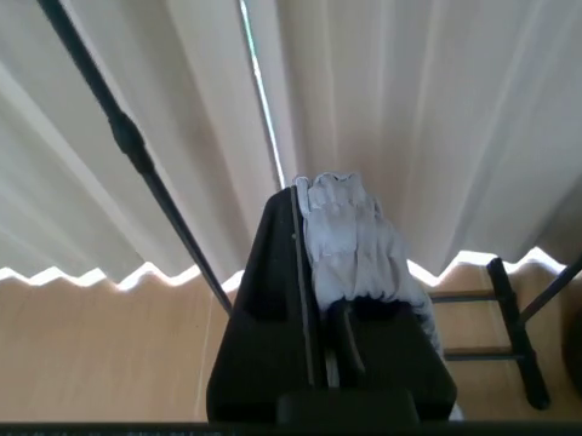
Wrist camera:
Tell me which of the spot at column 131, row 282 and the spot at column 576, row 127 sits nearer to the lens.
spot at column 576, row 127
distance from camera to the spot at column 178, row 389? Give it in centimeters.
116.7
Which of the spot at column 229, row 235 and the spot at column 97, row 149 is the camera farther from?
spot at column 229, row 235
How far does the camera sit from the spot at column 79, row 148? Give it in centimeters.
77.3
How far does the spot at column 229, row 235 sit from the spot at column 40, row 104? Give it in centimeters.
57.8
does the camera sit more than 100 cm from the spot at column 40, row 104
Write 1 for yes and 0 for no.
0
